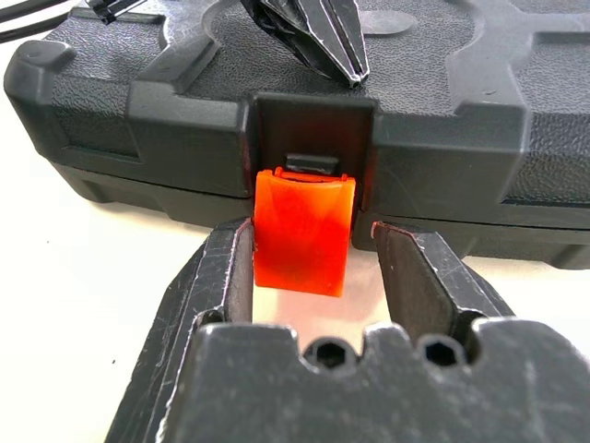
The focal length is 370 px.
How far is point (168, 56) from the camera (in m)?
0.123
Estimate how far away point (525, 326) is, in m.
0.055
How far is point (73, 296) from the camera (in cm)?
13.8
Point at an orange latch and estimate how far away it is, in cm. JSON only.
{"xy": [301, 209], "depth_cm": 10.7}
